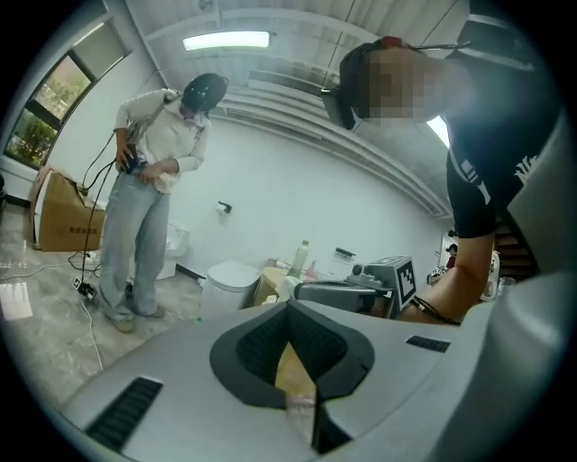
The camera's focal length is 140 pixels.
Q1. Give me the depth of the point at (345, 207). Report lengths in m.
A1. approx. 1.87 m

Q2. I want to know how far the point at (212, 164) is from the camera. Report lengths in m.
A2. approx. 1.66 m

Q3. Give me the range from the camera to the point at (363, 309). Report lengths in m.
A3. approx. 0.16 m

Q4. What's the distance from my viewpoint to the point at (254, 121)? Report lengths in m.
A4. approx. 1.77 m

